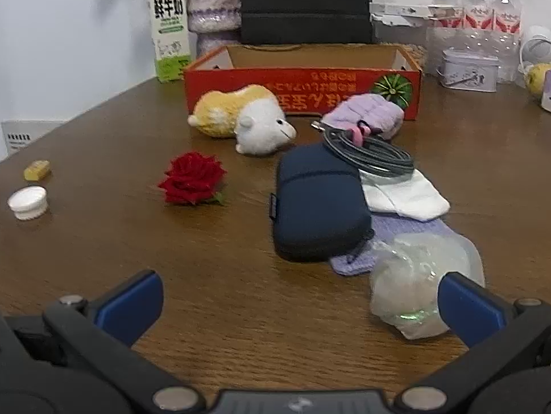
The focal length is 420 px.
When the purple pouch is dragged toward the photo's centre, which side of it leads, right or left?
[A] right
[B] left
[B] left
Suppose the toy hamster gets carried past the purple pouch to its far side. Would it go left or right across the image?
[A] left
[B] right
[B] right
